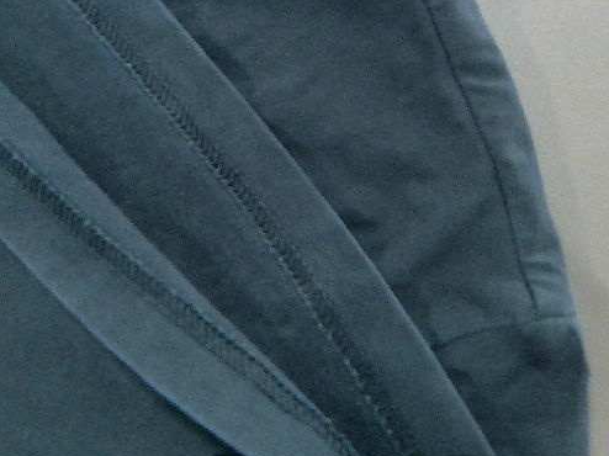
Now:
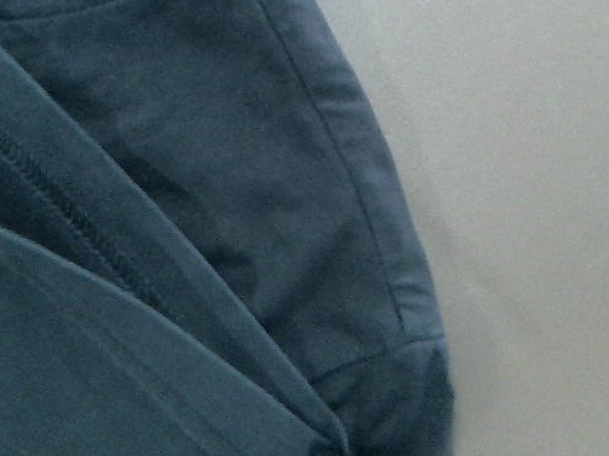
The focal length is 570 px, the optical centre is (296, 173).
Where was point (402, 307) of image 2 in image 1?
[533, 284]
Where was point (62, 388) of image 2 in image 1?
[199, 328]
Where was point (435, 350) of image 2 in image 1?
[570, 328]
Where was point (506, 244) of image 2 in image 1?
out of view
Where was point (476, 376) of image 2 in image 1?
[602, 360]
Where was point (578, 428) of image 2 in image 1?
out of view
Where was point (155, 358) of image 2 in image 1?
[290, 308]
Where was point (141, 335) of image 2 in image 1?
[278, 286]
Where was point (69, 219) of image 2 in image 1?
[217, 171]
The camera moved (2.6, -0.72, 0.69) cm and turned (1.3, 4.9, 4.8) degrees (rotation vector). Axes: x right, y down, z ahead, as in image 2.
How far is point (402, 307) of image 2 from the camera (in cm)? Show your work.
Same point in image 1: (533, 284)
Lens distortion: small
Corrected for the turn = (533, 284) rotated by (-1.3, -4.9, -4.8) degrees = (487, 276)
Disparity in x = 487 - 402 = 85 px
Pixels from centre = 487 - 296 = 191 px
Depth = (focal length · move right - pixels from centre · move ahead) / disparity = (570 · 2.6 - 191 · 0.69) / 85 = (1482 - 131.79) / 85 = 1350.21 / 85 = 15.9 cm
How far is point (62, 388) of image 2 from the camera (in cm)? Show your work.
Same point in image 1: (199, 328)
Lens distortion: small
Corrected for the turn = (199, 328) rotated by (-1.3, -4.9, -4.8) degrees = (162, 355)
Disparity in x = 162 - 62 = 100 px
Pixels from centre = 162 - 296 = -134 px
Depth = (focal length · move right - pixels from centre · move ahead) / disparity = (570 · 2.6 - (-134) · 0.69) / 100 = (1482 - (-92.46)) / 100 = 1574.46 / 100 = 15.7 cm
